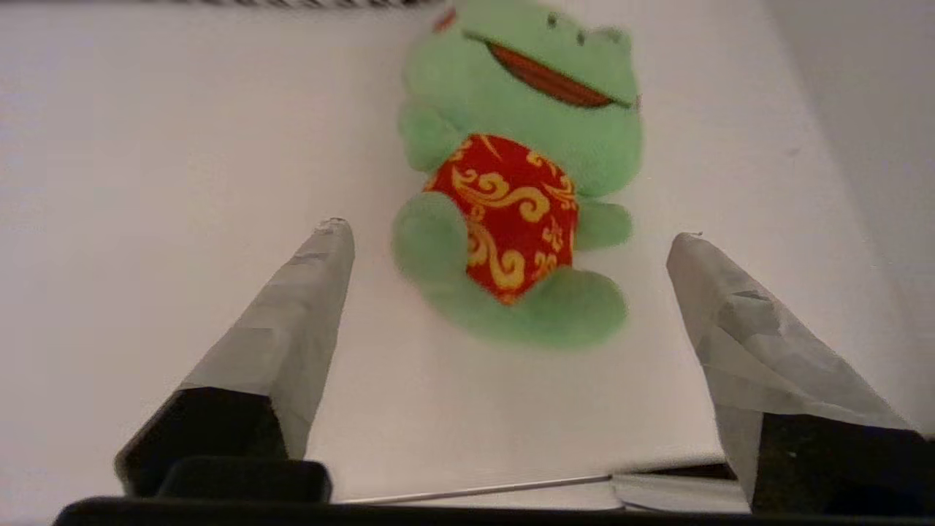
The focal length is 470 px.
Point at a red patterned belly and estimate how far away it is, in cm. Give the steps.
Pixel: (511, 191)
Opposite edges: (463, 143), (550, 272)
Size in pixels = sqrt((550 - 463)**2 + (272 - 143)**2) = 156 px
Physical size ~ 6.7 cm
Distance from the camera = focal length * physical size / size in pixels = 470 * 6.7 / 156 = 20.2 cm
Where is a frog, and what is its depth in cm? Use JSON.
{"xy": [521, 123], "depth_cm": 21.8}
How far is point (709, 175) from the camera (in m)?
0.311
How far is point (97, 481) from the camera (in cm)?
21.4
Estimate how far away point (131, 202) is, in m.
0.272
